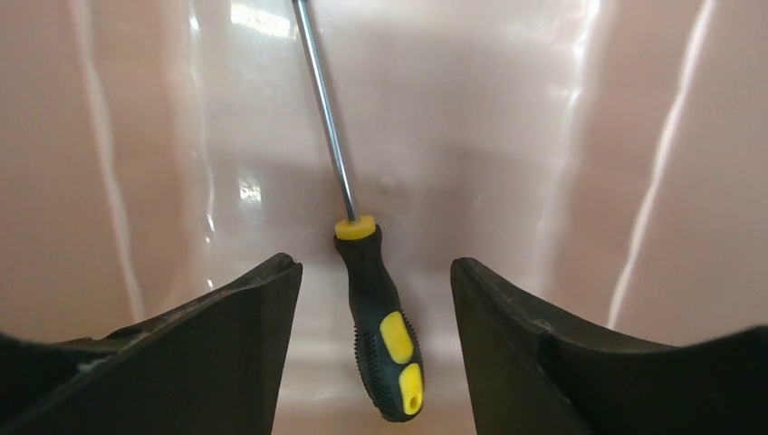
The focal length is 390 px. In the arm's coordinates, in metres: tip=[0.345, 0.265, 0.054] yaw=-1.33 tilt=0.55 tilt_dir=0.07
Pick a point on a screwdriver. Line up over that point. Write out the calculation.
Screwdriver: pixel (355, 228)
Going straight down, the gripper lands at: (371, 248)
Offset right in the picture ~ -0.006 m
Offset up in the picture ~ 0.008 m
Picture right, in the arm's axes = (cos(yaw), sin(yaw)) = (cos(-1.33), sin(-1.33)) = (0.238, -0.971)
Picture up, in the arm's axes = (-sin(yaw), cos(yaw)) = (0.971, 0.238)
Move = offset right * picture right + offset up * picture up = -0.006 * (0.238, -0.971) + 0.008 * (0.971, 0.238) = (0.006, 0.008) m
Target = tip + move = (0.345, 0.265) + (0.006, 0.008) = (0.351, 0.273) m
Distance to move = sqrt(0.006**2 + 0.008**2) = 0.010 m
Lined up before moving (within 0.02 m)? 0.010 < 0.02, so yes
